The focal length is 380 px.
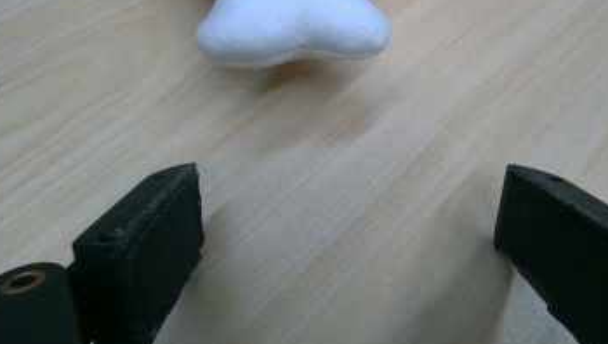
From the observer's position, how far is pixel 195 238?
0.09m

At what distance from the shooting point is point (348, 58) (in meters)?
0.11

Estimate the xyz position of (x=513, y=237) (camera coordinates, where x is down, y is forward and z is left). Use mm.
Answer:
(15, 84, -48)

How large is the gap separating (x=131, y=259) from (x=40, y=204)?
0.07 meters

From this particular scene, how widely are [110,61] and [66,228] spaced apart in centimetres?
6.2

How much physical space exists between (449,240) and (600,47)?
0.327ft

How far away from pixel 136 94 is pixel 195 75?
2.1 cm

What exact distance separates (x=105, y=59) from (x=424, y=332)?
13.6cm

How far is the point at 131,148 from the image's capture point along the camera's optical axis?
0.12 metres

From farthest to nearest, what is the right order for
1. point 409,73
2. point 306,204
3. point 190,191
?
point 409,73
point 306,204
point 190,191

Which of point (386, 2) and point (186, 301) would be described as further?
point (386, 2)

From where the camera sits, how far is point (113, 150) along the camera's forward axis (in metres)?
0.12

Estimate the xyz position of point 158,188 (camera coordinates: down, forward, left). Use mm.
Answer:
(3, 78, 30)

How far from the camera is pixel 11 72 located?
135 mm

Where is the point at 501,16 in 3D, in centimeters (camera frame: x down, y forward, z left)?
(-6.1, 14.2, -7.7)

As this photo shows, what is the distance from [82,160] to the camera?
118mm

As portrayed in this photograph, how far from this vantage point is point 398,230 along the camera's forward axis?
0.347 feet

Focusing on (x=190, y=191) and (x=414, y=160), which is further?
(x=414, y=160)

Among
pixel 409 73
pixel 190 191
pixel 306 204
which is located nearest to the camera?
pixel 190 191

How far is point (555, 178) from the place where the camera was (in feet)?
0.26

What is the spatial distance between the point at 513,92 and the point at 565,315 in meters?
0.08

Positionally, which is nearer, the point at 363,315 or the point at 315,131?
the point at 363,315

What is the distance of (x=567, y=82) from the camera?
127 mm
